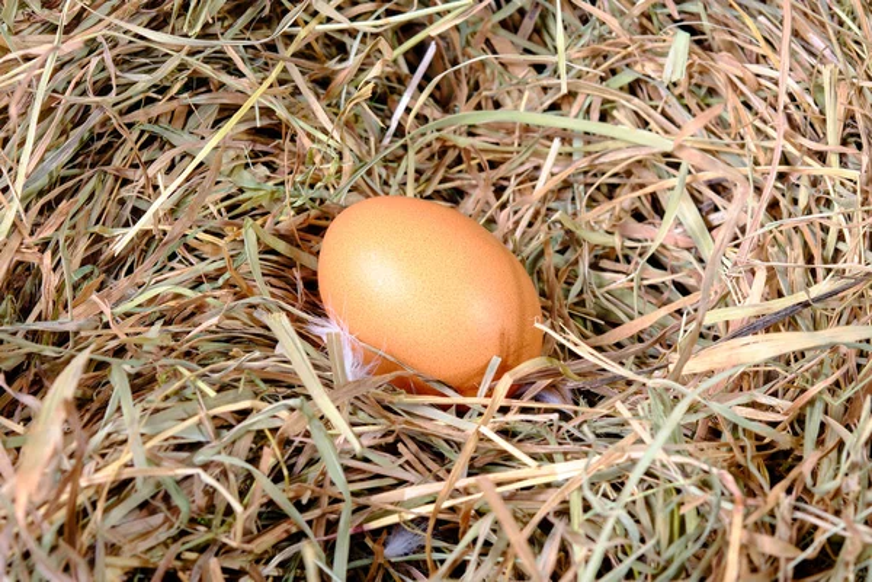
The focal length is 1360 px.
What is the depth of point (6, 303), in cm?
30.7
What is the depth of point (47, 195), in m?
0.322
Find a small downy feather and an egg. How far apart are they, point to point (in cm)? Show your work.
Small downy feather: pixel (346, 347), depth: about 30.3 cm
Egg: pixel (426, 293), depth: about 30.3 cm
Offset in the image plane: about 2.1 cm
Depth offset = 30.3 - 30.3 = 0.0 cm
Straight-line distance = sqrt(offset in the image plane^2 + depth offset^2) = sqrt(2.1^2 + 0.0^2) = 2.1 cm
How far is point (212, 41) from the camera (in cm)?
33.2
